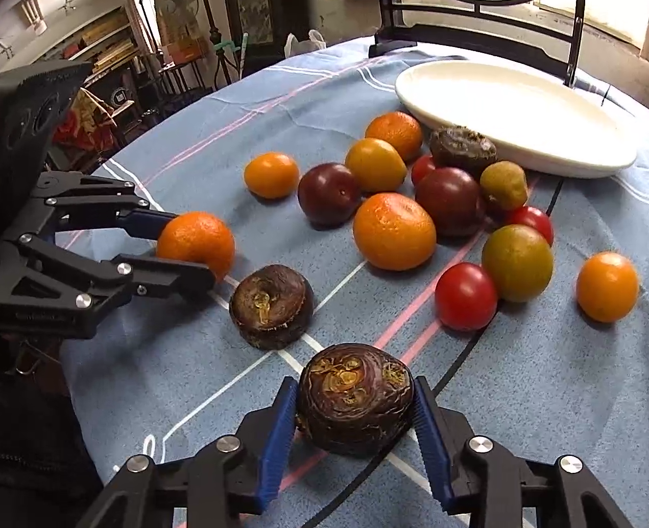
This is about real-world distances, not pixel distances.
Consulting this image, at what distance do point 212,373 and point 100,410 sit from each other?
75mm

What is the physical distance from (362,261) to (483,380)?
8.9cm

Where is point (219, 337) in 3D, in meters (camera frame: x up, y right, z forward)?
(-0.037, -0.055, 0.153)

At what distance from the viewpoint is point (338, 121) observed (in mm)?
292

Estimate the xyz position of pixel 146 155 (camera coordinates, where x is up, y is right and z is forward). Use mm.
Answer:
(150, -236, 352)

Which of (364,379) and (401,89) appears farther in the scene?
(401,89)

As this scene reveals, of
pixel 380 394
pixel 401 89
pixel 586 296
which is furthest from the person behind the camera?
pixel 401 89

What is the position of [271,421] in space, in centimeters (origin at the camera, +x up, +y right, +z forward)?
(-4.6, -1.7, 8.4)

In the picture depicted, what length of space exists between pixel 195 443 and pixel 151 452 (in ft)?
0.084

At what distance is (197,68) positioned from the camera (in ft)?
8.162

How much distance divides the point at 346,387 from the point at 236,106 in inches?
16.12

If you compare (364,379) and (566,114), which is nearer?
(364,379)

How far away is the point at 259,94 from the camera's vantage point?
40.2 cm

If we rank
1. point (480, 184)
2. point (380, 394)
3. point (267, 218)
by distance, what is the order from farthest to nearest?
point (267, 218) > point (480, 184) > point (380, 394)

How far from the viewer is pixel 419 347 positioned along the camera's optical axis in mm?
133

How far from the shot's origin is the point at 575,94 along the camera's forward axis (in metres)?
0.252

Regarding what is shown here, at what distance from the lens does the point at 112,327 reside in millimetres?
161

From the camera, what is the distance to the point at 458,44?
1.363ft

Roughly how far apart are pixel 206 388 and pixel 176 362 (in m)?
0.025

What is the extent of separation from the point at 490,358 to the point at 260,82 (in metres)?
0.499

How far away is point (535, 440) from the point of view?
9.3 centimetres

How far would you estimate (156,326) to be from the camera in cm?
16.0
